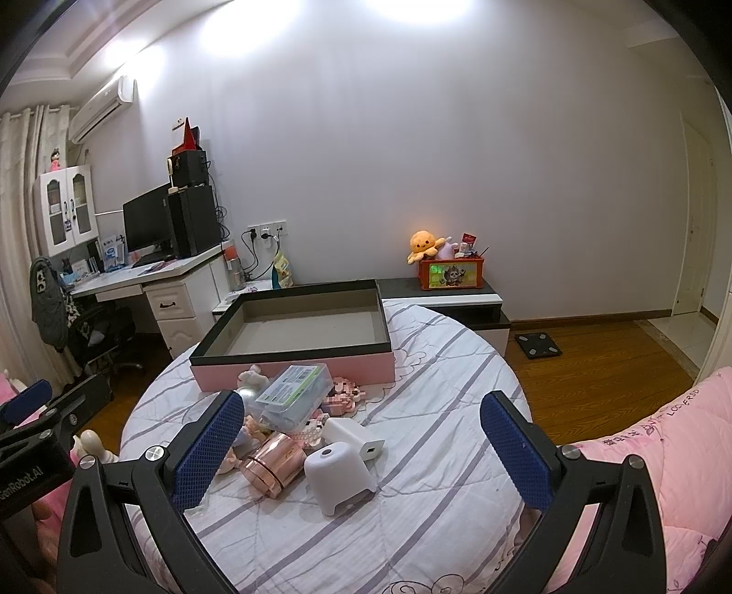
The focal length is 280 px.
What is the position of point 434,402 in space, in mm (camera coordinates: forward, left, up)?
(314, -88, -105)

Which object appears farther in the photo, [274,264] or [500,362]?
[274,264]

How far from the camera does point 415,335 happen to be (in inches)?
17.72

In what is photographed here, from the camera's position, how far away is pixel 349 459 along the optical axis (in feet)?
0.68

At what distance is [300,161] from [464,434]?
153.7cm

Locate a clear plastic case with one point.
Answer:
(295, 393)

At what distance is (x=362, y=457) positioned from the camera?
0.24 metres

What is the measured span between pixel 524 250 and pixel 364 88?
1329 mm

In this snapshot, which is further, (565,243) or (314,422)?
(565,243)

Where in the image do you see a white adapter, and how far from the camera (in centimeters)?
(355, 437), 24.4 centimeters

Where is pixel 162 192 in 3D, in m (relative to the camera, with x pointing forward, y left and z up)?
(1.295, 1.213, 0.742)

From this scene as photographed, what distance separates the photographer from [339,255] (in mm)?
1597

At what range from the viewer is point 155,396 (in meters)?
0.34

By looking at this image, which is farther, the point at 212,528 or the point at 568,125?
the point at 568,125

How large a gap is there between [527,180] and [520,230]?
0.32m

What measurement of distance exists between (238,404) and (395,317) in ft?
1.40

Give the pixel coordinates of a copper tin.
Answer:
(275, 462)

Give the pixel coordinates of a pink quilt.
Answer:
(664,457)

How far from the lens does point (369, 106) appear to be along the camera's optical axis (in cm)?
121.9

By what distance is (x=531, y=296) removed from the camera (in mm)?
1609

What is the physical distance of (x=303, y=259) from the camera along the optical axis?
162.2 centimetres
